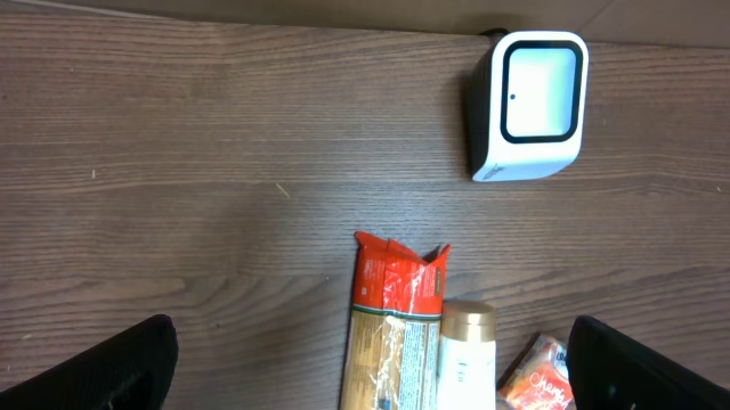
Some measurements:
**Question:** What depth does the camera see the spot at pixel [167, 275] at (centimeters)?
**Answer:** 33.8 centimetres.

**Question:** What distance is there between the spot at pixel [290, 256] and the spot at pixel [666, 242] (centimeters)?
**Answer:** 40.2 centimetres.

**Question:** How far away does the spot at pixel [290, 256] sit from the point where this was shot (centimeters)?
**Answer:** 35.2 centimetres.

